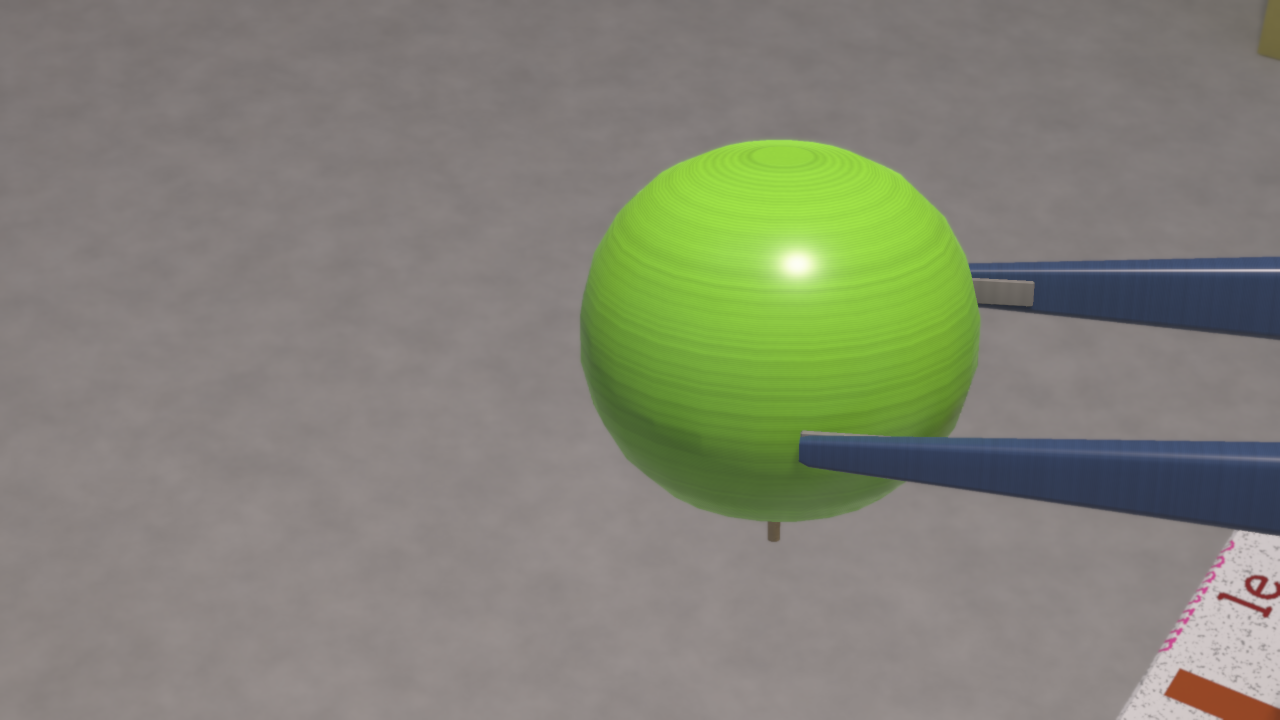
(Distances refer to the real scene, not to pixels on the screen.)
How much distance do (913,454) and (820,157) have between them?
6.2cm

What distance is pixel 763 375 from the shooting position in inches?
15.05

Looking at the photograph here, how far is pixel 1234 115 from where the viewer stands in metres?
2.833

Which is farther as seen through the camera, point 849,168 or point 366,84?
point 366,84

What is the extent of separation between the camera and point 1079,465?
371 millimetres

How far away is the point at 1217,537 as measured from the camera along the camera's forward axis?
84.41 inches

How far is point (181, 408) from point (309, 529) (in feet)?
0.794

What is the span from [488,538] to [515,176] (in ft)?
2.205

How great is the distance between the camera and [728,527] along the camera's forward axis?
213.3 cm

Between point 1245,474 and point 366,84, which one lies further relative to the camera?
point 366,84

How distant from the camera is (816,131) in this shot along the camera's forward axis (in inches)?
108.88

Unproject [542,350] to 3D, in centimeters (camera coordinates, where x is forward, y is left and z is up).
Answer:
(236.3, 10.5, 1.0)

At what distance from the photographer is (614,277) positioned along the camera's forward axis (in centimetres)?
40.0

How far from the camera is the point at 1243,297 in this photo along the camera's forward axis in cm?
44.2

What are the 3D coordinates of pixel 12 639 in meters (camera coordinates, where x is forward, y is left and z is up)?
(1.975, 0.564, -0.251)

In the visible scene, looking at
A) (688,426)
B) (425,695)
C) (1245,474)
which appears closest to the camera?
(1245,474)

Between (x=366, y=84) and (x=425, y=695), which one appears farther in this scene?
(x=366, y=84)

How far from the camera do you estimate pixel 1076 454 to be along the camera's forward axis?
14.58 inches

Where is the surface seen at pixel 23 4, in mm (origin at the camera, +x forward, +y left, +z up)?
(2978, 835, 482)

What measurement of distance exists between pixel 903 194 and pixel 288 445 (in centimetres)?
186.1

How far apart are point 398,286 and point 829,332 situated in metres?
2.096

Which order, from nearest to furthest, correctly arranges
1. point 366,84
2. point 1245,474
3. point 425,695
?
point 1245,474 < point 425,695 < point 366,84

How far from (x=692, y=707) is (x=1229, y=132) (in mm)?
1263
